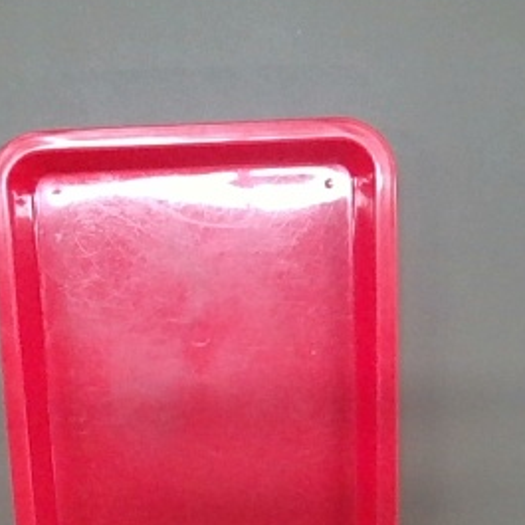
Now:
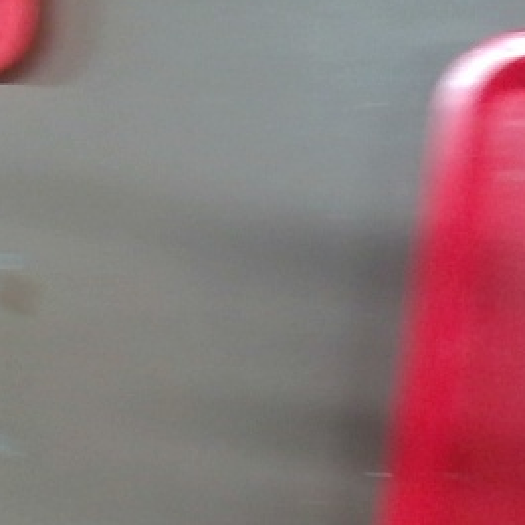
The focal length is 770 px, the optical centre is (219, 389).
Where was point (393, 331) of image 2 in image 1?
out of view
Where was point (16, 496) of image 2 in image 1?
out of view
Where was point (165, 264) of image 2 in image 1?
out of view
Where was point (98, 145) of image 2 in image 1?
out of view
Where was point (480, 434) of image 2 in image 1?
[78, 439]
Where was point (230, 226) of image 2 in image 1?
out of view
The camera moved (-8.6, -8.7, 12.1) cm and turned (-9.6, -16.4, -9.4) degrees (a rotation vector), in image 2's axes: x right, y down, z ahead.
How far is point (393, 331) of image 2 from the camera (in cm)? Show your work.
Same point in image 1: out of view, so can't triangulate
Depth ≈ 43.3 cm
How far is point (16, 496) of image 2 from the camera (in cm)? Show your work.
Same point in image 1: out of view, so can't triangulate
Depth ≈ 55.8 cm
